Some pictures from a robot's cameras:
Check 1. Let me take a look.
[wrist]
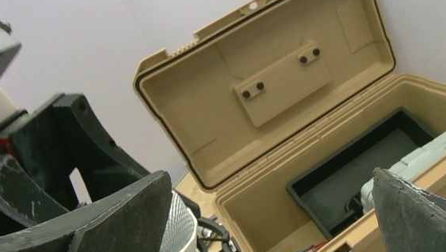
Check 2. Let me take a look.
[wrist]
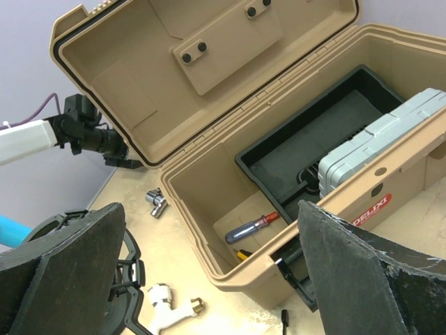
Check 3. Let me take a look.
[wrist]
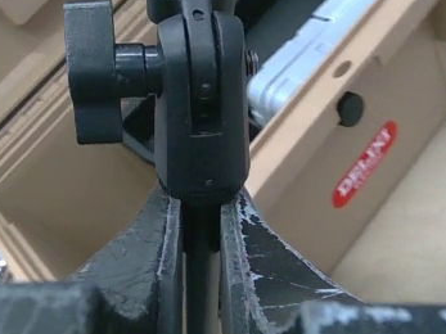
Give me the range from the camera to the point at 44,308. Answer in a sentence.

The distance from the camera to the point at 44,308 is 3.5 cm.

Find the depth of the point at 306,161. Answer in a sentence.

Relative to the camera, the point at 306,161 sits at a depth of 32.5 cm.

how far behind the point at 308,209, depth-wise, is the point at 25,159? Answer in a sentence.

Relative to the camera, the point at 25,159 is deeper than the point at 308,209 by 7.3 cm.

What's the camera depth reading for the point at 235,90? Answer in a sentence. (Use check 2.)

The point at 235,90 lies at roughly 51.1 cm from the camera.

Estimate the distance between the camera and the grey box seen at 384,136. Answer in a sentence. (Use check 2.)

The distance between the lens and the grey box seen at 384,136 is 38.8 cm.

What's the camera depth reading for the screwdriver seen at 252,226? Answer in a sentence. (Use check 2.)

In camera coordinates, the screwdriver seen at 252,226 has a depth of 54.1 cm.

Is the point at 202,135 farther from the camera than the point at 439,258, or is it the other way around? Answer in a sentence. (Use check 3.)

Out of the point at 202,135 and the point at 439,258, the one further from the camera is the point at 439,258.

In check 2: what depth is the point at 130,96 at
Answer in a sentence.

The camera sees the point at 130,96 at a depth of 44.9 cm.

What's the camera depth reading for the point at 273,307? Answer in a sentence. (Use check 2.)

The point at 273,307 is at a depth of 44.5 cm.

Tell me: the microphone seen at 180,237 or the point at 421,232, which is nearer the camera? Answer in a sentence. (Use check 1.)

In the comparison between the microphone seen at 180,237 and the point at 421,232, the closer to the camera is the point at 421,232.

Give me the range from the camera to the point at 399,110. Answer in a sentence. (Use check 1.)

The scene depth at the point at 399,110 is 61.4 cm.

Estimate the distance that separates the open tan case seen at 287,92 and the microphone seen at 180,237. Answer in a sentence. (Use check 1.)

Between the open tan case seen at 287,92 and the microphone seen at 180,237, the distance is 43.3 cm.

